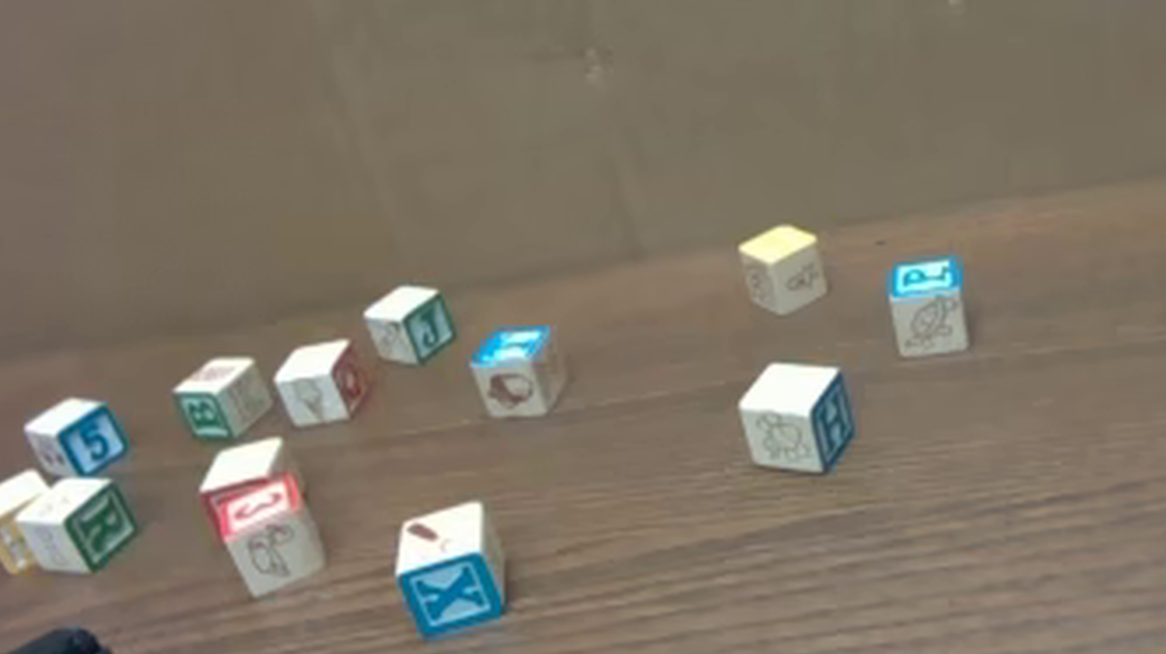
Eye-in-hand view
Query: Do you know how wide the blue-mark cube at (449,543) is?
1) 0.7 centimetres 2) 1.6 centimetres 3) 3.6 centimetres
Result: 3
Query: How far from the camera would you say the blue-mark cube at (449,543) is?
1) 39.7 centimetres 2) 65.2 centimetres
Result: 1
